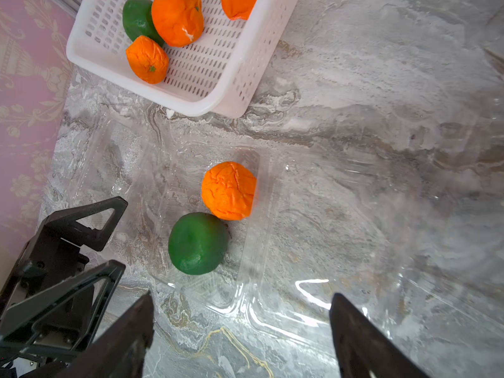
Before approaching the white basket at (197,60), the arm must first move 7.2 cm to the left and 10.3 cm up.
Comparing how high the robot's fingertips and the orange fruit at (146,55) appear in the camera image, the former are lower.
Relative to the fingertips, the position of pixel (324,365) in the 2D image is lower.
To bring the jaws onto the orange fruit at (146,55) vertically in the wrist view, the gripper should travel 10.9 cm up.
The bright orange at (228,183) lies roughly 14.8 cm from the fingertips.
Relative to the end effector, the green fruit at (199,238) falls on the left.
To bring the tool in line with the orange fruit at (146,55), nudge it left.
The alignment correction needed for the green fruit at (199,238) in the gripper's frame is 4.5 cm to the left and 6.7 cm down.
